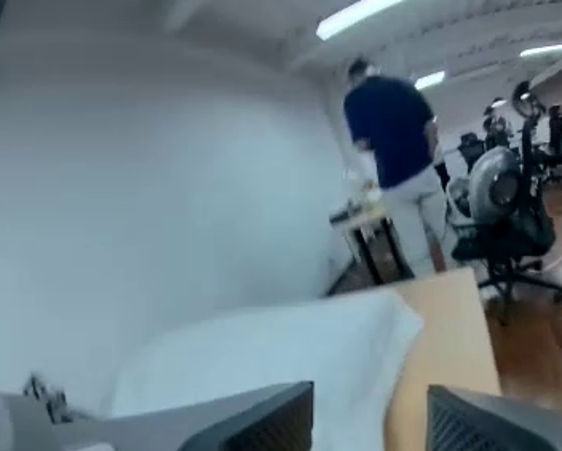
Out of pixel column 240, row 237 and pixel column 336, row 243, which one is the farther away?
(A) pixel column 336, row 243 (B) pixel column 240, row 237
(A)
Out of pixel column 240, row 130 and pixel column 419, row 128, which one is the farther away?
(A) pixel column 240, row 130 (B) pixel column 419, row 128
(A)
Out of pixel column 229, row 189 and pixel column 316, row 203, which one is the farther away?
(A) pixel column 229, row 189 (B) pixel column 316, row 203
(B)
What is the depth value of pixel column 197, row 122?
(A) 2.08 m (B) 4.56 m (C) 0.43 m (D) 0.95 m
(A)
